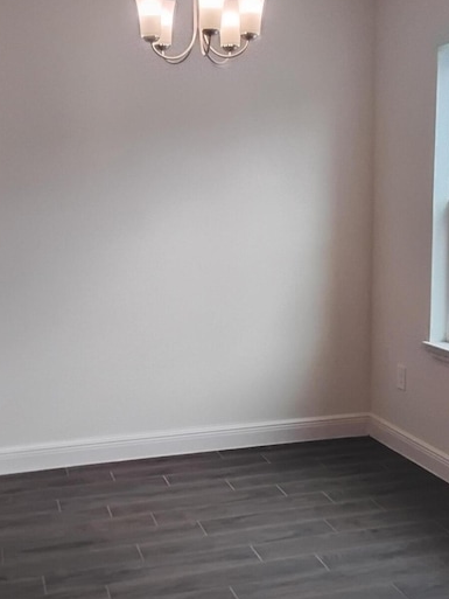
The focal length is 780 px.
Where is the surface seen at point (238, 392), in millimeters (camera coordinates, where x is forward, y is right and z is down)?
(4109, 72, 490)

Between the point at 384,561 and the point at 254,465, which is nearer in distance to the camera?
the point at 384,561

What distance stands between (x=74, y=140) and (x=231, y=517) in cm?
186

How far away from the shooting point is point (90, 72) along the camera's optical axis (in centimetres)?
366

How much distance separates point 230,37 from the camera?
2530 mm

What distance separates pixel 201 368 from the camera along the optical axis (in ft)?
13.2

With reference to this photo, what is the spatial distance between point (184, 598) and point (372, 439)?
189 cm

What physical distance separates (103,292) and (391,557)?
180cm

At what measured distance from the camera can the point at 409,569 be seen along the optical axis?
285 centimetres

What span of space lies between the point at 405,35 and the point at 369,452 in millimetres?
2061

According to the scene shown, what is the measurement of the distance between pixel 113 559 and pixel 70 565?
0.53 feet

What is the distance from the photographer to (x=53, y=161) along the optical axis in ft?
12.0

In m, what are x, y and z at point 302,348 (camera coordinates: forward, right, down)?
(4.18, 0.41, 0.26)

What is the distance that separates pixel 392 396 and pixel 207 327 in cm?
103

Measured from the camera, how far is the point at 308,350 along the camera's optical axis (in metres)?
4.19

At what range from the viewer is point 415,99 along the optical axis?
3.74 metres

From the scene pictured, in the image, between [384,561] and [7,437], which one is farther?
[7,437]

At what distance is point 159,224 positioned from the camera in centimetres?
385

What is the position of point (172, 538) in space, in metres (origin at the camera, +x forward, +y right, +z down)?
(3.09, -0.21, 0.95)

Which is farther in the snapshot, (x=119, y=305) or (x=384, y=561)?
(x=119, y=305)

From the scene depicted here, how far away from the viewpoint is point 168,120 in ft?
12.5
